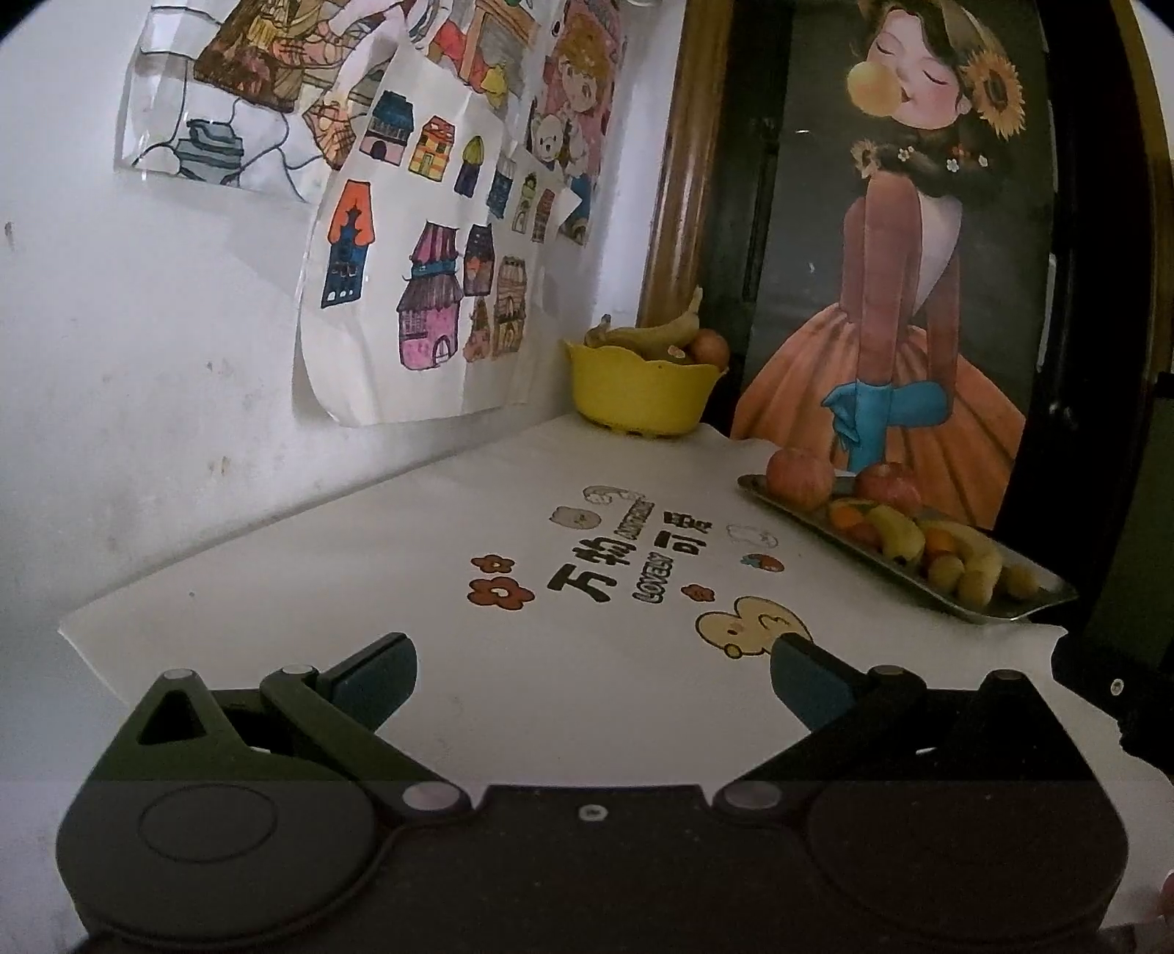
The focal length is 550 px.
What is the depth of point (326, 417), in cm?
30.9
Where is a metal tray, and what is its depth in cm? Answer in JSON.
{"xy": [1045, 601], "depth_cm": 30.4}
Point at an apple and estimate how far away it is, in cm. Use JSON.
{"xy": [800, 478], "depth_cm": 44.9}
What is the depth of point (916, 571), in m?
0.346
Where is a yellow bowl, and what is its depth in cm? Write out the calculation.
Pixel: (621, 392)
Endpoints: (572, 379), (705, 405)
Apparent size = √((705 - 572)² + (405 - 379)²) = 136 px
True size ≈ 16.8 cm
Distance from the camera = focal length · true size / apparent size = 550 · 16.8 / 136 = 67.9 cm
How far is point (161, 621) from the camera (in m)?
0.163
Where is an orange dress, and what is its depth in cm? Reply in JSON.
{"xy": [870, 339], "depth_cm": 89.9}
